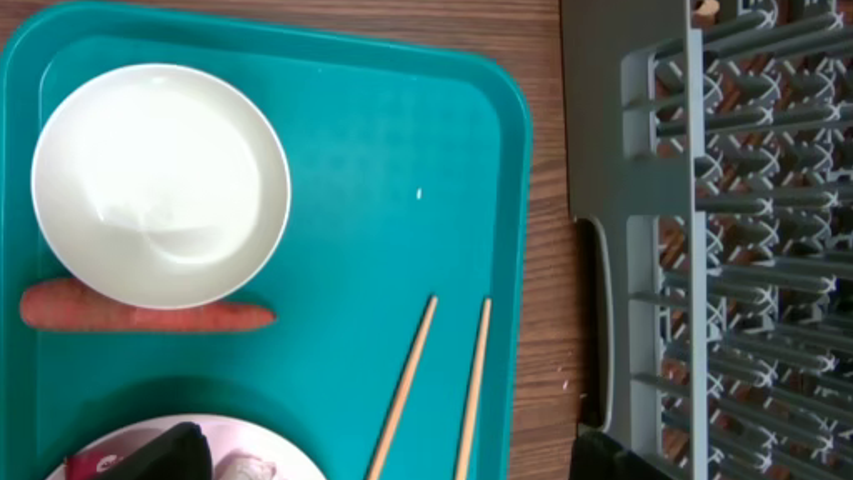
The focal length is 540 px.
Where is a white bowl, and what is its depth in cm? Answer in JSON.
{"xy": [162, 172], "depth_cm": 29.7}
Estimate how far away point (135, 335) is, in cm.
30.9
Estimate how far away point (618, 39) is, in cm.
32.3
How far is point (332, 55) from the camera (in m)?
0.32
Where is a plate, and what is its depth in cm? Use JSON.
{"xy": [235, 435], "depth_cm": 31.4}
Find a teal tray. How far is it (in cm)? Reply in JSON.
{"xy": [399, 117], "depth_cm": 34.1}
